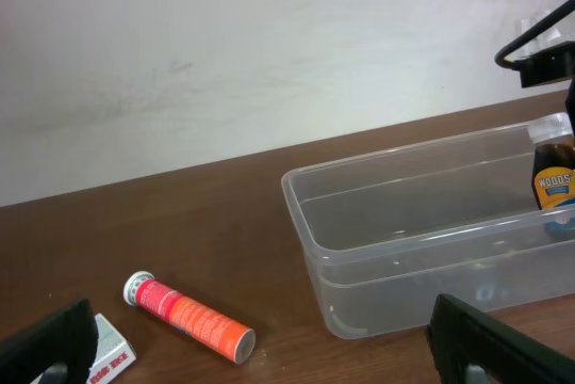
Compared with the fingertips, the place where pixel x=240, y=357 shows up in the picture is lower.
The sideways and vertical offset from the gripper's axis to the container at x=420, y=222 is 169mm to the right and 125mm down.
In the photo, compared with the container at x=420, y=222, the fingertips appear lower.
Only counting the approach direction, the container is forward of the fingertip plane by 257mm.
